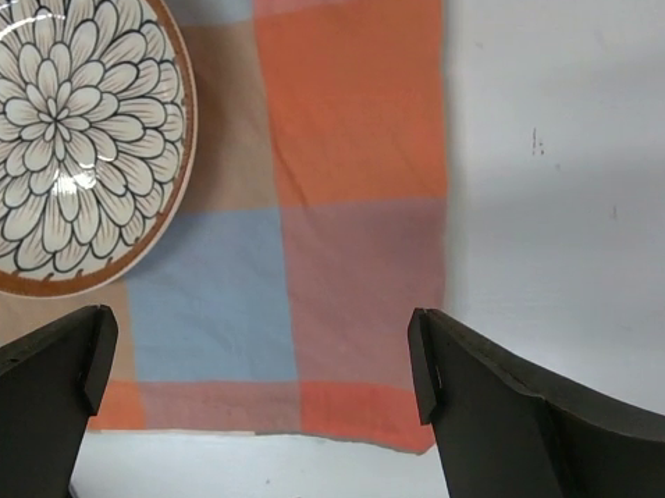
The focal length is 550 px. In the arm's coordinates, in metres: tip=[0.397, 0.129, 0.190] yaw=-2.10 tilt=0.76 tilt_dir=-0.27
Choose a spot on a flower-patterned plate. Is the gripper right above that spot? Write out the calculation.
Flower-patterned plate: at (35, 125)
Going straight down, the gripper lands at: (340, 245)
Error right in the picture ≈ -0.186 m
Error up in the picture ≈ 0.068 m
Picture right, in the arm's axes = (cos(yaw), sin(yaw)) = (cos(-2.10), sin(-2.10)) = (-0.505, -0.863)
Picture up, in the arm's axes = (-sin(yaw), cos(yaw)) = (0.863, -0.505)
Move = error right · picture right + error up · picture up = -0.186 · (-0.505, -0.863) + 0.068 · (0.863, -0.505) = (0.153, 0.126) m
New position = tip + move = (0.397, 0.129) + (0.153, 0.126) = (0.550, 0.255) m
Length of the move = √(0.153² + 0.126²) = 0.198 m
Lined up (within 0.02 m)? 0.198 ≥ 0.02, so no
